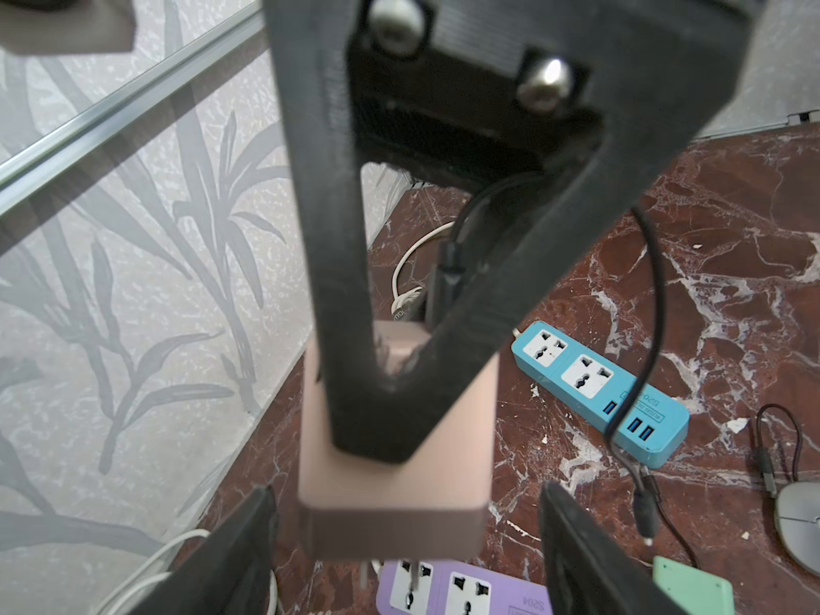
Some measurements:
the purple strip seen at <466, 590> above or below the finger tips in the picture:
Below
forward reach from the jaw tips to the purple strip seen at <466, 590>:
8.6 centimeters
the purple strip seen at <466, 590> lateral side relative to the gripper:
Right
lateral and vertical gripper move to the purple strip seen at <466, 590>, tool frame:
Right 4.8 centimeters / down 22.3 centimeters
